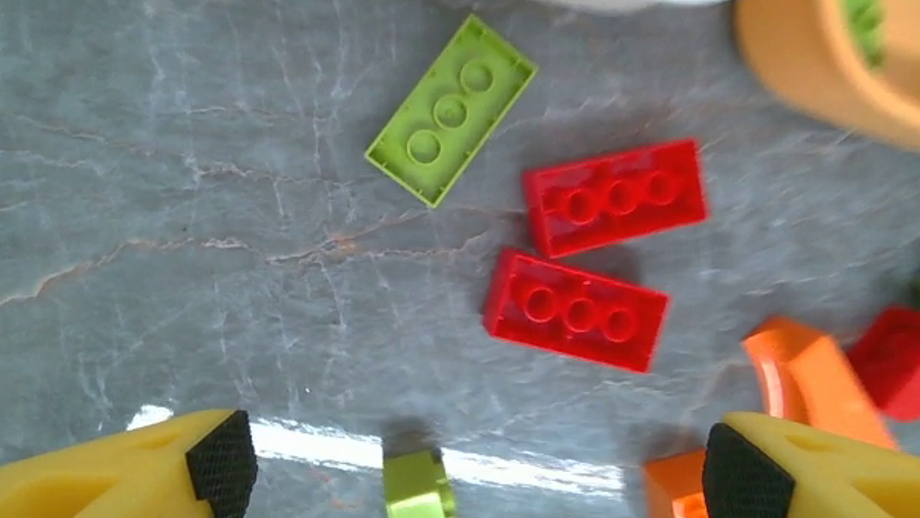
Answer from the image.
Is the orange brick located at (671, 478) less or more of a hazard to an arm working on the left side of the view than to one on the right?
Answer: Less.
Sliding the orange brick located at (671, 478) straight sideways in the image until it meets the green brick located at (470, 86), which direction would it travel: left or right?
Answer: Left.
If you scatter-plot the objects' pixel coordinates on matplotlib's default y-up axes without inverting them, which of the green brick located at (470, 86) or the orange brick located at (671, 478) is plotted lower?
Answer: The green brick.
